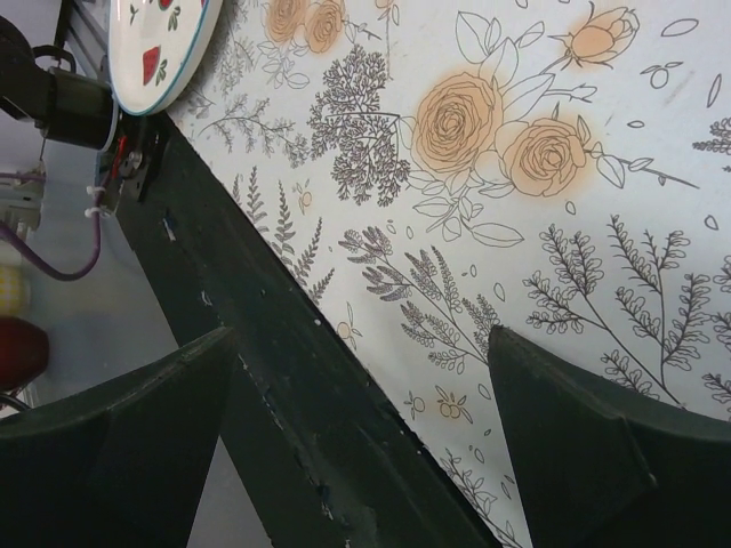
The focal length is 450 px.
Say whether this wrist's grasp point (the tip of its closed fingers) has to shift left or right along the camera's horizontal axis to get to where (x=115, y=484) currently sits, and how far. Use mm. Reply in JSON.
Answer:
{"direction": "left", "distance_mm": 43}

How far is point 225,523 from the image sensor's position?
10.98 inches

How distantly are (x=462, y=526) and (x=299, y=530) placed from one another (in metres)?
0.101

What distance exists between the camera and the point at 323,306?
224 mm

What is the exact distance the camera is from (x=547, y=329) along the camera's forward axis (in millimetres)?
148

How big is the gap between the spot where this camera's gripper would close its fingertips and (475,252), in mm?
55

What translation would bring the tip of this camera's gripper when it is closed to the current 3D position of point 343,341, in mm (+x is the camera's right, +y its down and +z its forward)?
(-10, 11, 70)

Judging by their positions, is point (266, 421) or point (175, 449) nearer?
point (175, 449)

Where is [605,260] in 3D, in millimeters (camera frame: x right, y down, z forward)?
(74, -6, 137)

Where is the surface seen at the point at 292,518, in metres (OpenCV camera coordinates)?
(-0.038, 0.126, 0.235)

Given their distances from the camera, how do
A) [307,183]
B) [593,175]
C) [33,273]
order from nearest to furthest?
[593,175], [307,183], [33,273]

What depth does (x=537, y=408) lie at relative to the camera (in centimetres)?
10.6

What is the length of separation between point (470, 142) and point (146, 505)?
6.00 inches

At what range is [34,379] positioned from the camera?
62.6 centimetres

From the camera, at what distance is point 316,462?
0.225 m

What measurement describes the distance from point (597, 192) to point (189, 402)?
0.133m

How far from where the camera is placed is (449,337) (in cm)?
17.4

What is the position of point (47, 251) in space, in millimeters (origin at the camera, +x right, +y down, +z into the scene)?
(-452, -39, 631)

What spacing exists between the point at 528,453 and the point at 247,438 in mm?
197

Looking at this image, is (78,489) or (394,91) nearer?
(78,489)

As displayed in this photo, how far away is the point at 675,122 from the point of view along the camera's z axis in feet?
0.413

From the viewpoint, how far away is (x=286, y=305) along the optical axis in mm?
249

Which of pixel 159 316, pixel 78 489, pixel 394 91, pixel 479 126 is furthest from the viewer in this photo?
pixel 159 316

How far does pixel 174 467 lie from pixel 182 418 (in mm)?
11

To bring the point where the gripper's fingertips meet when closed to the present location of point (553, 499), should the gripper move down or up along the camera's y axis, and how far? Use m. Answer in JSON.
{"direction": "down", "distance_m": 0.029}

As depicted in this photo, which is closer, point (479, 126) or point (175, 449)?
point (175, 449)
